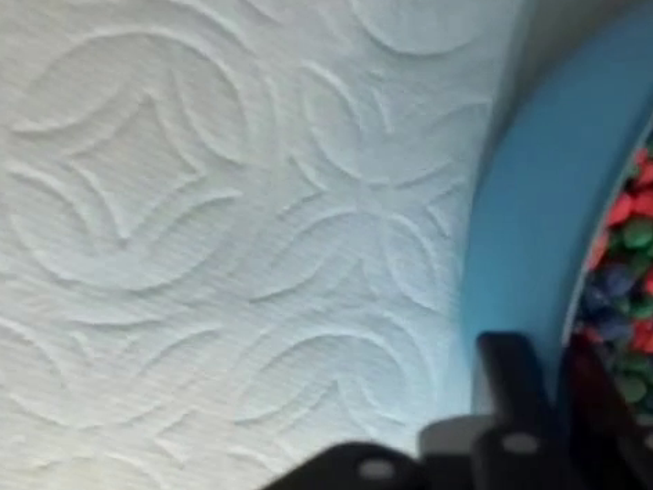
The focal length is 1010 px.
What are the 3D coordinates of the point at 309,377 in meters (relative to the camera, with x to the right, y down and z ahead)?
(-0.004, 0.028, 0.212)

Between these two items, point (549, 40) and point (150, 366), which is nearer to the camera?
point (150, 366)

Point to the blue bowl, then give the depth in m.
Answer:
(547, 208), 0.169 m

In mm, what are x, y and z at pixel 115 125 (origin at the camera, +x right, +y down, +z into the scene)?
(-36, -20, 176)

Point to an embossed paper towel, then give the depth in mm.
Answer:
[6,208], 172 mm

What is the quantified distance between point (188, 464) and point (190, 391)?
1.6 centimetres

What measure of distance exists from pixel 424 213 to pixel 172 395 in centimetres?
6.5

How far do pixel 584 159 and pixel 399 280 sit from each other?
0.210 ft

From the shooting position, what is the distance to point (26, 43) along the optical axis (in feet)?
0.54

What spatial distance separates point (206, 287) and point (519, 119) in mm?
70

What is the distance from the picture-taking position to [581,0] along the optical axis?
21.8 cm

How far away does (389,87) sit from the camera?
7.97 inches

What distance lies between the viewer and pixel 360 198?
0.21m

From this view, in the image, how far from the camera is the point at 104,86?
0.570 ft

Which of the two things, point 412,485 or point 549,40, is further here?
point 549,40

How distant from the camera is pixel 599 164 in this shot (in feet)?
0.51

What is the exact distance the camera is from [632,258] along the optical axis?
0.20 meters

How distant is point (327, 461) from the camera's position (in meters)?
0.12

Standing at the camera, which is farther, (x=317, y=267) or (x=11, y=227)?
(x=317, y=267)
